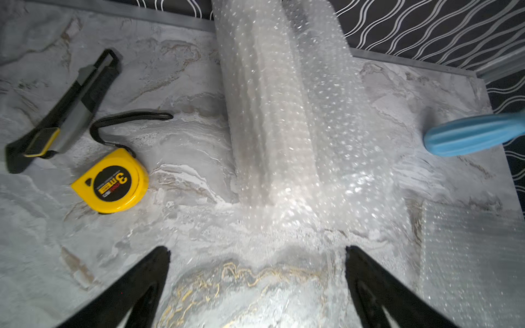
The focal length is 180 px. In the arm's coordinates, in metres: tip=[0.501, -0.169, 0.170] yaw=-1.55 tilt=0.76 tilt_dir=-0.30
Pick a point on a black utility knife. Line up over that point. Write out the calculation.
Black utility knife: at (65, 113)
Going straight down, the gripper lands at: (225, 228)
Offset right in the picture ≈ -0.177 m
Offset up in the picture ≈ 0.117 m
Picture right, in the arm's axes = (cos(yaw), sin(yaw)) = (cos(-1.55), sin(-1.55)) = (0.021, -1.000)
Picture up, in the arm's axes = (-sin(yaw), cos(yaw)) = (1.000, 0.021)
Move = offset right · picture right + offset up · picture up = -0.177 · (0.021, -1.000) + 0.117 · (1.000, 0.021) = (0.113, 0.179) m
New position = tip + move = (0.501, -0.169) + (0.113, 0.179) = (0.614, 0.010) m
Length of the move = √(0.113² + 0.179²) = 0.212 m
Already lined up (within 0.02 m)? 0.212 ≥ 0.02, so no
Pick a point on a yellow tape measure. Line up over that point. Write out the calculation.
Yellow tape measure: at (112, 182)
Going straight down, the gripper lands at: (225, 228)
Offset right in the picture ≈ -0.121 m
Offset up in the picture ≈ 0.050 m
Picture right, in the arm's axes = (cos(yaw), sin(yaw)) = (cos(-1.55), sin(-1.55)) = (0.021, -1.000)
Picture up, in the arm's axes = (-sin(yaw), cos(yaw)) = (1.000, 0.021)
Move = offset right · picture right + offset up · picture up = -0.121 · (0.021, -1.000) + 0.050 · (1.000, 0.021) = (0.047, 0.122) m
New position = tip + move = (0.501, -0.169) + (0.047, 0.122) = (0.548, -0.047) m
Length of the move = √(0.047² + 0.122²) = 0.131 m
Already lined up (within 0.02 m)? 0.131 ≥ 0.02, so no
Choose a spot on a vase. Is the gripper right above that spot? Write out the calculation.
Vase: at (472, 136)
Going straight down, the gripper lands at: (225, 228)
Offset right in the picture ≈ 0.396 m
Offset up in the picture ≈ 0.129 m
Picture right, in the arm's axes = (cos(yaw), sin(yaw)) = (cos(-1.55), sin(-1.55)) = (0.021, -1.000)
Picture up, in the arm's axes = (-sin(yaw), cos(yaw)) = (1.000, 0.021)
Move = offset right · picture right + offset up · picture up = 0.396 · (0.021, -1.000) + 0.129 · (1.000, 0.021) = (0.137, -0.393) m
New position = tip + move = (0.501, -0.169) + (0.137, -0.393) = (0.638, -0.562) m
Length of the move = √(0.137² + (-0.393)²) = 0.416 m
Lined up (within 0.02 m)? 0.416 ≥ 0.02, so no
